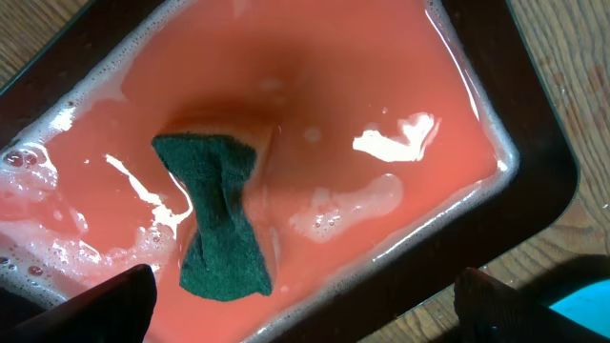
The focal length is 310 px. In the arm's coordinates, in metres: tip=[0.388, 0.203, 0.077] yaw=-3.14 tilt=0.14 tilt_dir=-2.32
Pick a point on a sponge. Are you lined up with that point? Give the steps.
Sponge: at (211, 153)
Where the gripper would land: (291, 186)
Gap right in the image ≈ -0.034 m
Gap up in the image ≈ 0.026 m
Image right, in the arm's axes = (cos(yaw), sin(yaw)) = (cos(-3.14), sin(-3.14)) = (-1.000, -0.002)
Image up, in the arm's axes = (-sin(yaw), cos(yaw)) = (0.002, -1.000)
Move = gap right × image right + gap up × image up = -0.034 × (-1.000, -0.002) + 0.026 × (0.002, -1.000) = (0.034, -0.026) m
New position = tip + move = (0.388, 0.203) + (0.034, -0.026) = (0.422, 0.177) m
Distance to move = √(0.034² + (-0.026)²) = 0.043 m
Lined up (within 0.02 m)? 0.043 ≥ 0.02, so no
